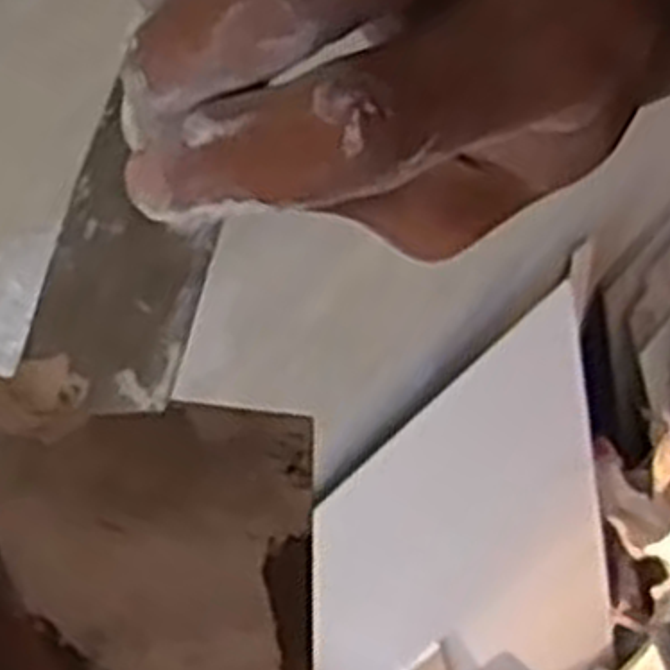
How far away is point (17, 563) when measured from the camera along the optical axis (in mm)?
256

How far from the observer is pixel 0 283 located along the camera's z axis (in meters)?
0.895

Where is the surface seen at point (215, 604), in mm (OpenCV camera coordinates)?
(-26, 58, 280)

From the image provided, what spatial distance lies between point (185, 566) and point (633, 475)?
103.94 inches

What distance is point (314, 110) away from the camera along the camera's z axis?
0.714ft

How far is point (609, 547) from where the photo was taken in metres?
2.824

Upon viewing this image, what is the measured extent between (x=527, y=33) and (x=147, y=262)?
0.255ft

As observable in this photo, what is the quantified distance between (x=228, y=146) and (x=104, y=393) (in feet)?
0.163

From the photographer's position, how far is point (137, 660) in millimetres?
266

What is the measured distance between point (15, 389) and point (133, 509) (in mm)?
38

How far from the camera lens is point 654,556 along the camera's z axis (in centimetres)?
268.1

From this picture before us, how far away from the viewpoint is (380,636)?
2.744 metres

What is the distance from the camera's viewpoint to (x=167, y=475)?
0.278m

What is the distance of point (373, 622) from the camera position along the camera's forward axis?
2.788 meters

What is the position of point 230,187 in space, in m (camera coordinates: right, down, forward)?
(-0.018, -0.025, 0.227)

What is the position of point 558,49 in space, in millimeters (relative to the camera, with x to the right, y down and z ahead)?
(36, -47, 227)
